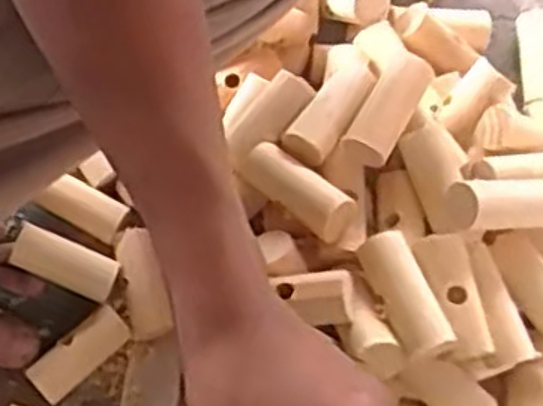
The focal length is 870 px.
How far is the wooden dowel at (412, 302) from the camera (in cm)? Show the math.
Edges: (373, 235), (437, 357)
True size ≈ 8.2 cm
Size in pixels = √((437 - 373)² + (357 - 235)²) = 138 px
Distance = focal length · true size / size in pixels = 870 · 8.2 / 138 = 51.7 cm
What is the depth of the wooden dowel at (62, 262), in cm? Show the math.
Edges: (12, 242), (114, 285)
True size ≈ 7.8 cm
Size in pixels = √((114 - 12)² + (285 - 242)²) = 111 px
Distance = focal length · true size / size in pixels = 870 · 7.8 / 111 = 61.1 cm
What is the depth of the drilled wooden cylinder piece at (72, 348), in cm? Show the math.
Edges: (36, 391), (121, 317)
True size ≈ 7.9 cm
Size in pixels = √((121 - 36)² + (391 - 317)²) = 113 px
Distance = focal length · true size / size in pixels = 870 · 7.9 / 113 = 60.8 cm
